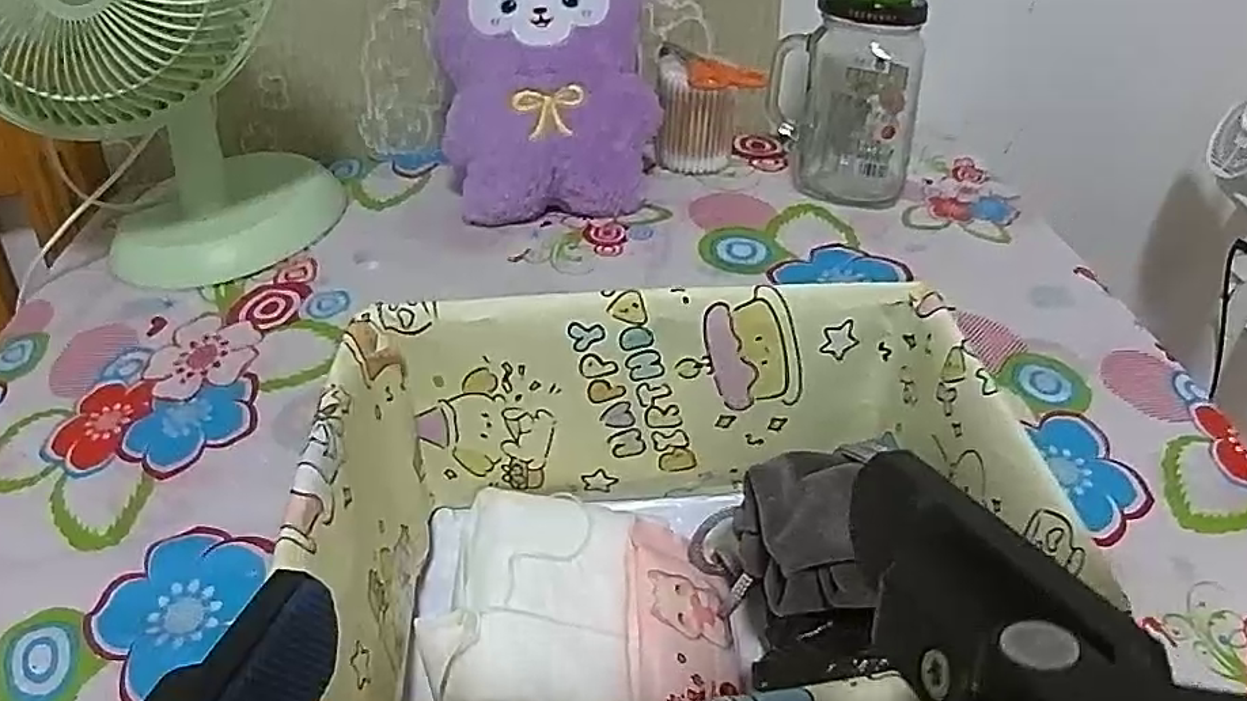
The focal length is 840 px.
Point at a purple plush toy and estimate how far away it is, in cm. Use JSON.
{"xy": [534, 29], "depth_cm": 48.7}
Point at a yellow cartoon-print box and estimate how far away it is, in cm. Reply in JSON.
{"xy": [617, 390], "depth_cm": 27.7}
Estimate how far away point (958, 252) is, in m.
0.503
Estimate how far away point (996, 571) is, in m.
0.078
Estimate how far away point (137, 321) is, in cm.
42.1
